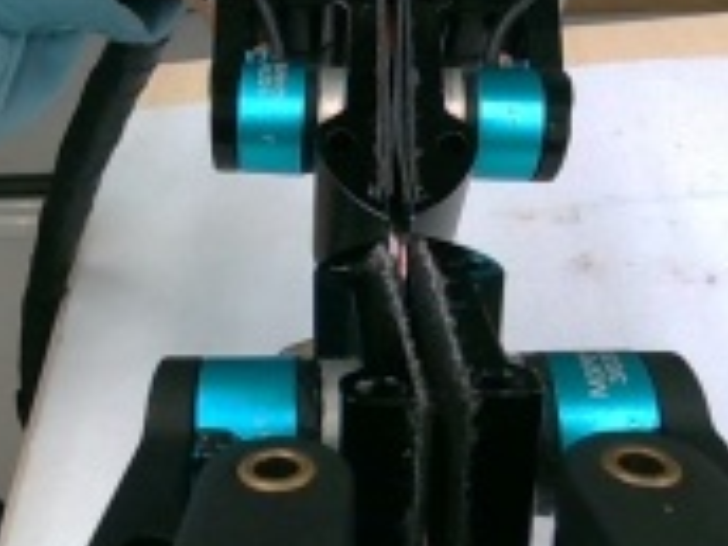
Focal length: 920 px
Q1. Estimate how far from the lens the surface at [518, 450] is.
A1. About 8.2 cm

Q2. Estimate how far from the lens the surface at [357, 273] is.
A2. About 11.2 cm

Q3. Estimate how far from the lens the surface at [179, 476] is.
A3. About 8.2 cm

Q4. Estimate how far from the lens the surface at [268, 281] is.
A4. About 43.5 cm

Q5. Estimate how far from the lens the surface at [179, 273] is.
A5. About 44.3 cm

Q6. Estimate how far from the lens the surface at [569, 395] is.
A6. About 8.6 cm

